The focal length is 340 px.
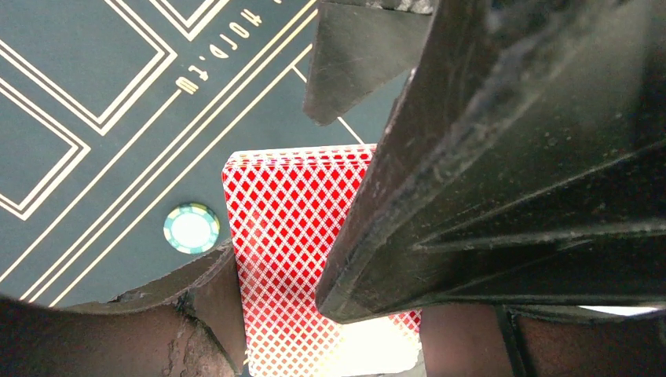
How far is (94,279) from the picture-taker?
0.273 m

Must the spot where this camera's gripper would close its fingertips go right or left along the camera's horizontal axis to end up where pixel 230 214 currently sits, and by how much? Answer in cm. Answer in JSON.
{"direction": "left", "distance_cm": 3.1}

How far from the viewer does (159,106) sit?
9.18 inches

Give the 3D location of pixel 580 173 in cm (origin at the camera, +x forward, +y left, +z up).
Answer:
(5.1, -3.6, 0.3)

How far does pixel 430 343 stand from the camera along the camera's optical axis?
114mm

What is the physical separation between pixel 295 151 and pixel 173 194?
0.190 m

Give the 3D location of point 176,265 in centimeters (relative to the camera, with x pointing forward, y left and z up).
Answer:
(27.8, 13.4, -6.1)

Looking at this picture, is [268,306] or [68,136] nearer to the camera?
[268,306]

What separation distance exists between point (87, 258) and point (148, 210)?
0.065 metres

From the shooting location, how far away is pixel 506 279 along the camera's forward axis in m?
0.071

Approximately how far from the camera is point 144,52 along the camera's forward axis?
220mm

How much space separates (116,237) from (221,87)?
14.5cm

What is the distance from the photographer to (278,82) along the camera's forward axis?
0.781 feet

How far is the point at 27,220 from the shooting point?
24.9cm

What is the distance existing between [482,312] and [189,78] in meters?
0.229

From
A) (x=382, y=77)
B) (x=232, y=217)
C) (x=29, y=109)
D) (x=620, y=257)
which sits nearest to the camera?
(x=620, y=257)

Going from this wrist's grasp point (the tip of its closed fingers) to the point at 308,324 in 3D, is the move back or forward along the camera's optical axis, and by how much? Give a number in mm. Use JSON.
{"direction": "back", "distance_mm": 33}

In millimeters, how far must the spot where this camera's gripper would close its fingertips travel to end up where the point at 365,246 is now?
91

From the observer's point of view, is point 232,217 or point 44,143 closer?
point 232,217

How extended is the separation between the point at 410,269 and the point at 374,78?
0.089 m

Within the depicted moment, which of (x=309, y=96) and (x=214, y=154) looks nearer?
(x=309, y=96)

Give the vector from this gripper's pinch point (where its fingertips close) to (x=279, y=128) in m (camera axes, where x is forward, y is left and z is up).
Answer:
(0.100, 0.042, 0.064)

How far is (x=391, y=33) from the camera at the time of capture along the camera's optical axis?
0.403 feet

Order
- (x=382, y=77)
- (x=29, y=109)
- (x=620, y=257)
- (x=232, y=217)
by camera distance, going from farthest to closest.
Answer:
(x=29, y=109) → (x=382, y=77) → (x=232, y=217) → (x=620, y=257)

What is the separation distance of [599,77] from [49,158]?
0.306 metres

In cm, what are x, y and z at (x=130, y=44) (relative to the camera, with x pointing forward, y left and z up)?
(21.8, 13.5, 9.6)

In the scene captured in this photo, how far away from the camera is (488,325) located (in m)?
0.074
